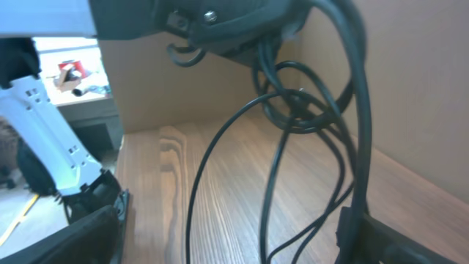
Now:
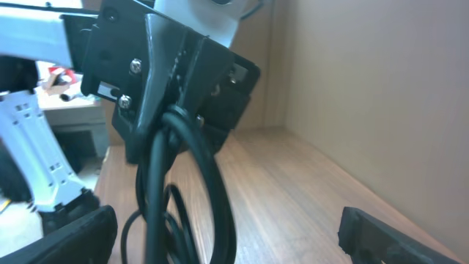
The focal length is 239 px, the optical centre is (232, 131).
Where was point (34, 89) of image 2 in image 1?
[39, 74]
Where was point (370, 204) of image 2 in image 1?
[392, 172]
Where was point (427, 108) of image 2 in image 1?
[454, 64]
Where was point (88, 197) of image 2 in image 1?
[108, 177]
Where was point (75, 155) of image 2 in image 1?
[92, 148]
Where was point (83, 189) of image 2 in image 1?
[102, 169]
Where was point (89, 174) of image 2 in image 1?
[109, 165]
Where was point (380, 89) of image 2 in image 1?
[399, 51]
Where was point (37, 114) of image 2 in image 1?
[46, 98]
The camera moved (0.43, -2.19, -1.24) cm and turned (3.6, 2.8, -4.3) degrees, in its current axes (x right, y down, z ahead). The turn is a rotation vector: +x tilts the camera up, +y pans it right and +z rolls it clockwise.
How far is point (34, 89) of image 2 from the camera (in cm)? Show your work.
Match in image 1: (39, 74)
Lens distortion: small
Without the rotation = (39, 74) rotated by (-3.6, -2.8, 4.3) degrees = (27, 73)
Parallax in y = 73 − 89 = -16 px
Pixels from centre = 73 − 131 = -58 px
Depth = (focal length × move down − pixels from centre × move ahead) / parallax = (239 × (-2.19) − (-58) × (-1.24)) / (-16) = (-523.41 − 71.92) / (-16) = -595.33 / (-16) = 37.2 cm
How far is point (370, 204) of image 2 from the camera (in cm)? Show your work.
Match in image 1: (392, 172)
Lens distortion: small
Without the rotation = (392, 172) rotated by (-3.6, -2.8, 4.3) degrees = (374, 197)
Parallax in y = 197 − 204 = -7 px, too small to triangulate
Estimated depth ≈ 65.6 cm
